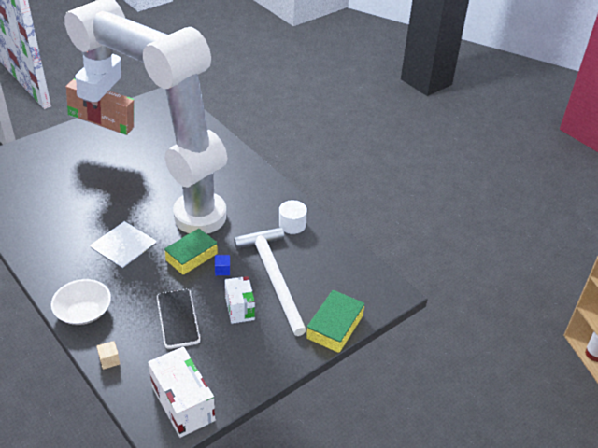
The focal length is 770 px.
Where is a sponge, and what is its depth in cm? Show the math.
Location: (191, 251)
Edge pixels: (170, 263), (211, 238)
Span in pixels = sqrt((211 - 170)^2 + (263 - 238)^2) = 48 px
Real span: about 10.5 cm
Depth = focal length * real span / span in pixels = 770 * 10.5 / 48 = 168.4 cm
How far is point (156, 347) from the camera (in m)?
1.505
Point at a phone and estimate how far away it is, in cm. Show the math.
Location: (177, 318)
Edge pixels: (160, 321), (195, 316)
Span in pixels = sqrt((195 - 160)^2 + (321 - 316)^2) = 35 px
Real span: about 6.9 cm
Depth = focal length * real span / span in pixels = 770 * 6.9 / 35 = 151.8 cm
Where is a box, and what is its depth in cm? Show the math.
Location: (182, 391)
Edge pixels: (163, 356), (201, 426)
Span in pixels = sqrt((201 - 163)^2 + (426 - 356)^2) = 80 px
Real span: about 14.4 cm
Depth = focal length * real span / span in pixels = 770 * 14.4 / 80 = 138.6 cm
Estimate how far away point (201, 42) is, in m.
1.508
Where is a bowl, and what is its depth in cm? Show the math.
Location: (80, 301)
Edge pixels: (55, 315), (107, 289)
Span in pixels = sqrt((107 - 55)^2 + (315 - 289)^2) = 58 px
Real span: about 11.3 cm
Depth = focal length * real span / span in pixels = 770 * 11.3 / 58 = 150.0 cm
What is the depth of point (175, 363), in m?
1.384
